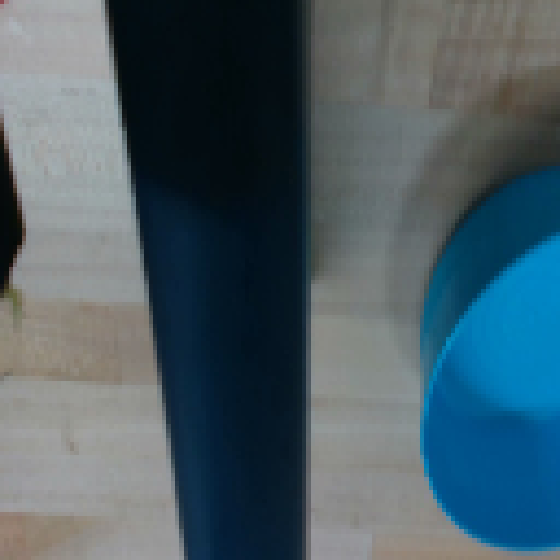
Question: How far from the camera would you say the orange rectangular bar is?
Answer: I can't find the orange rectangular bar in this picture.

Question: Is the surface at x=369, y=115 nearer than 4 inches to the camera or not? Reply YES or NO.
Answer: NO

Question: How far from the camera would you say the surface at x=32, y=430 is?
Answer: 10.3 inches

